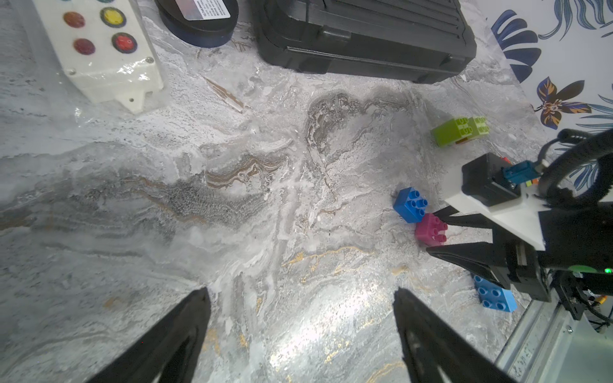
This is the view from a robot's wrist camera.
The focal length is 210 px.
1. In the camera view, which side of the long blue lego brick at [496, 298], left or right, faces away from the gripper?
right
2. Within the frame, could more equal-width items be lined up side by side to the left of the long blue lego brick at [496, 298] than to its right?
yes
